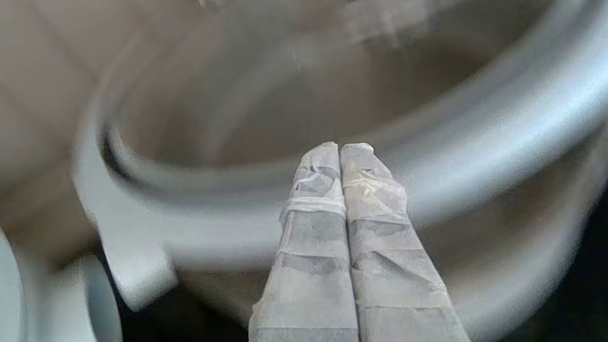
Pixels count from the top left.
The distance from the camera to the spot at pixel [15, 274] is 12.4 inches.
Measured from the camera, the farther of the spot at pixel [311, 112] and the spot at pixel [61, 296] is the spot at pixel [311, 112].
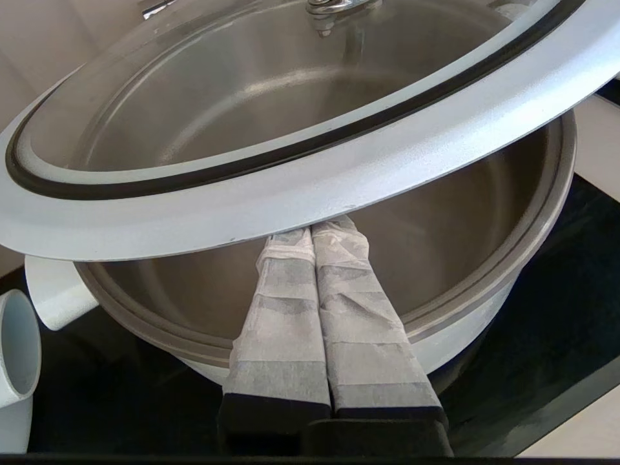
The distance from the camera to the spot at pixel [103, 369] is 12.7 inches.
